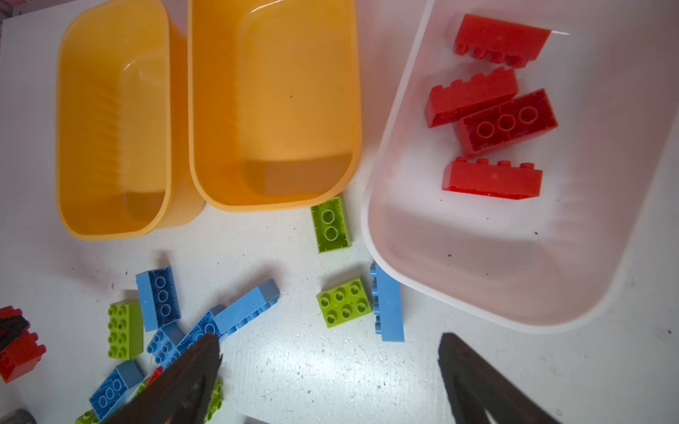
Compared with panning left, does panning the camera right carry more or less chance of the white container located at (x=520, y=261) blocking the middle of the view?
more
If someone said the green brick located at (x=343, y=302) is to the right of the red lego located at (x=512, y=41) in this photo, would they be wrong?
yes
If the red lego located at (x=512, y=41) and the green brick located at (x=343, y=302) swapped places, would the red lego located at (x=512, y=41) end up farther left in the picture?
yes
